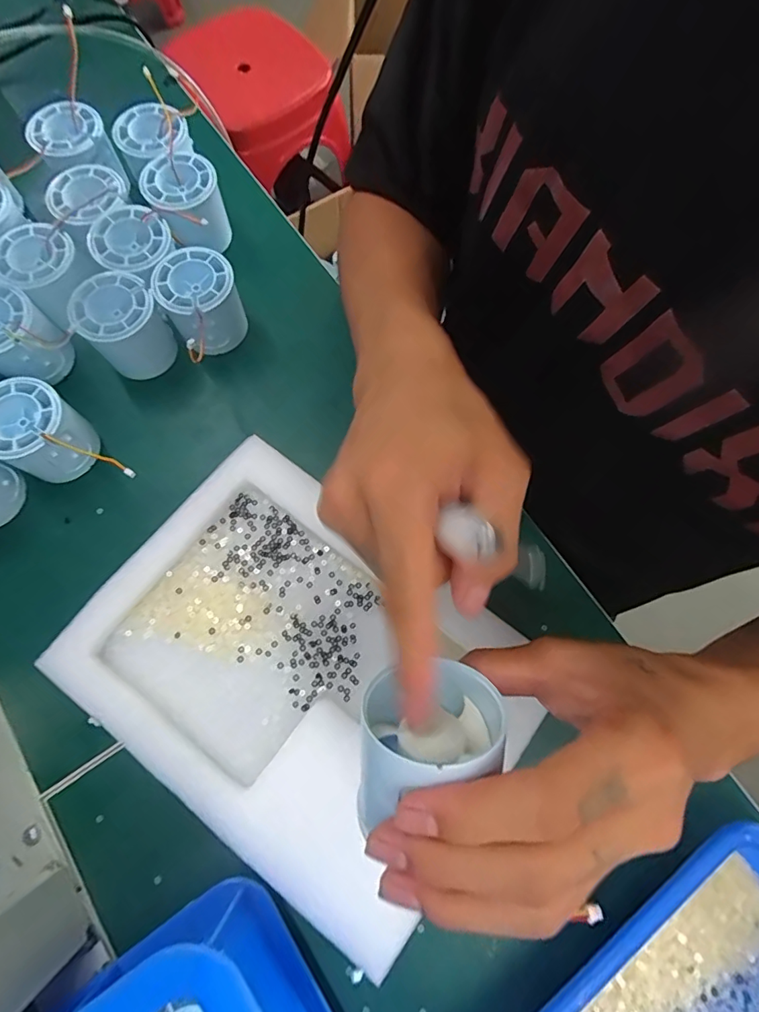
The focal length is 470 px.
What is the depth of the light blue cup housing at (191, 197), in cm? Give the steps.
Opposite edges: (184, 154), (184, 246)
Real size ≈ 7.3 cm
Size in pixels = 246 - 154 = 92 px
Distance = focal length · real size / size in pixels = 470 · 7.3 / 92 = 37.3 cm
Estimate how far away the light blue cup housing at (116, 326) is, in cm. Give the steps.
Opposite edges: (82, 282), (173, 365)
Real size ≈ 8.9 cm
Size in pixels = √((173 - 82)² + (365 - 282)²) = 123 px
Distance = focal length · real size / size in pixels = 470 · 8.9 / 123 = 34.0 cm
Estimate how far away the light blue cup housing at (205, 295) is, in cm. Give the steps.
Opposite edges: (172, 251), (237, 348)
Real size ≈ 8.7 cm
Size in pixels = √((237 - 172)² + (348 - 251)²) = 117 px
Distance = focal length · real size / size in pixels = 470 · 8.7 / 117 = 34.9 cm
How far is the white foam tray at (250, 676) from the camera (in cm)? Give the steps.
Opposite edges: (79, 609), (417, 923)
Real size ≈ 28.2 cm
Size in pixels = √((417 - 79)² + (923 - 609)²) = 461 px
Distance = focal length · real size / size in pixels = 470 · 28.2 / 461 = 28.8 cm
